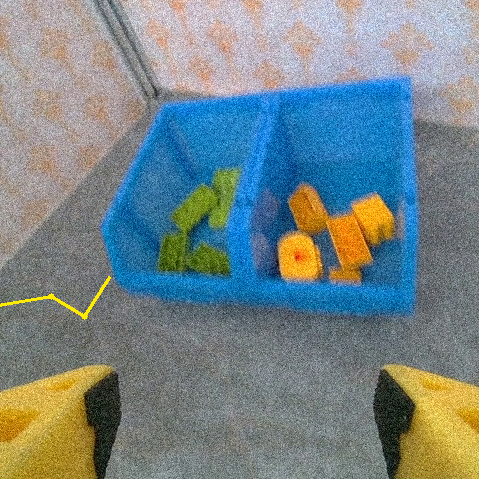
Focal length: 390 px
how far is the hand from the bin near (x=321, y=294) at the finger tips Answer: 10.8 inches
